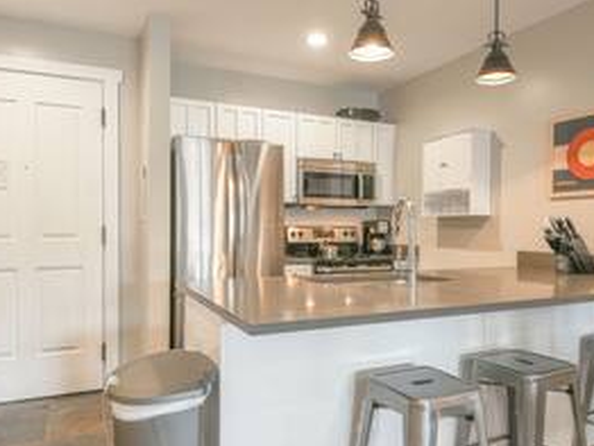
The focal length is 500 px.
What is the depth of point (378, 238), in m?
4.56
